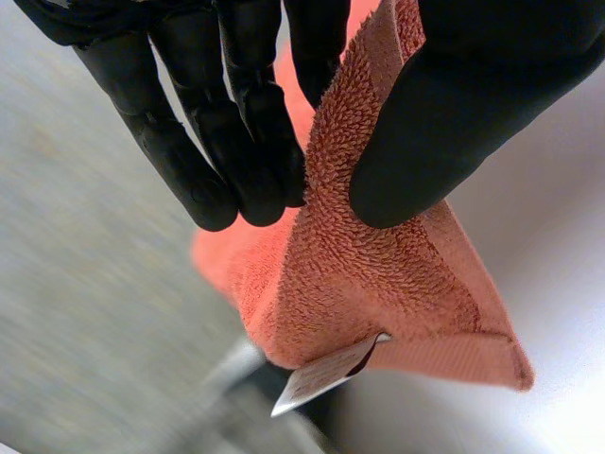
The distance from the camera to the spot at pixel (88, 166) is 493 mm.
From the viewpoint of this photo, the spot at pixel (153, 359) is 547 mm away.
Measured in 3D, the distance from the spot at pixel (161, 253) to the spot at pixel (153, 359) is 158 mm.
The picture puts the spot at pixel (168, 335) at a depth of 553 mm.
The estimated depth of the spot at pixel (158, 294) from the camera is 544 mm.
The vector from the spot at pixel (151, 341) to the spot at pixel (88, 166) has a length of 263 mm.
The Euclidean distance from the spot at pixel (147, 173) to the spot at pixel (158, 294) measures 177 mm.
